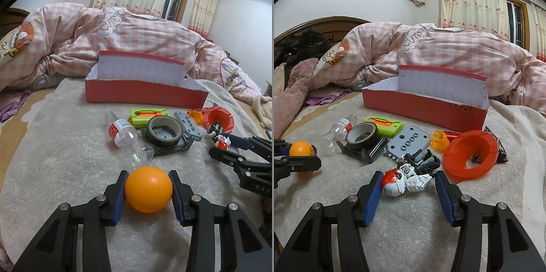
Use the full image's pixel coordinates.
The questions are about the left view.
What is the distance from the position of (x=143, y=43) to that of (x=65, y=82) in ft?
0.853

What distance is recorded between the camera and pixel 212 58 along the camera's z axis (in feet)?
1.481

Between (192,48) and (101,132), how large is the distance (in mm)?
489

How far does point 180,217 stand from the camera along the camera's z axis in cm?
6.3

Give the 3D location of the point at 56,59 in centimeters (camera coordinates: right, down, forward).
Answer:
(-25.0, -23.5, 28.5)

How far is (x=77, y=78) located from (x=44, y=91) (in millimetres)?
119

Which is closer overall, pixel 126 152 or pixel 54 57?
pixel 126 152

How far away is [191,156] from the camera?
16.5cm

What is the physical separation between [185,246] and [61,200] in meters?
0.130

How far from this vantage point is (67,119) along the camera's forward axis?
0.653 ft

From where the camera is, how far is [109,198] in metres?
0.077

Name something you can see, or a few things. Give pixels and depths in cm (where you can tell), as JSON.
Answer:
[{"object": "clear plastic bottle", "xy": [128, 140]}, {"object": "cream fluffy blanket", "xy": [61, 146], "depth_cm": 15.3}, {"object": "orange ball", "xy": [148, 188], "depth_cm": 8.3}, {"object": "open red box", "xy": [145, 92], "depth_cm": 24.6}]

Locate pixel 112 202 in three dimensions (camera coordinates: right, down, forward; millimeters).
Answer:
(-16, 42, 73)

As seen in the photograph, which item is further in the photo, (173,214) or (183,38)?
(183,38)

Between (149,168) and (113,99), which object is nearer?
(149,168)

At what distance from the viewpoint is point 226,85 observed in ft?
1.577

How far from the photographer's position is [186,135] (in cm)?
18.7

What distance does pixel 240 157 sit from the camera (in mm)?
120
